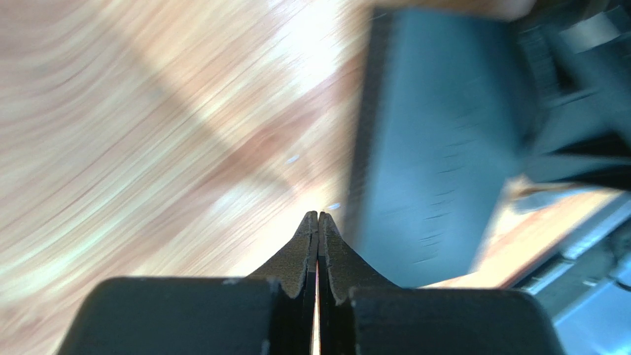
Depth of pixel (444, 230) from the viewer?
Maybe 19.5 cm.
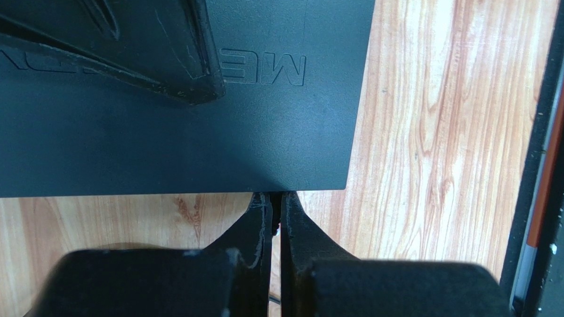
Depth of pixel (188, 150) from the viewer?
Maybe 11.2 cm.
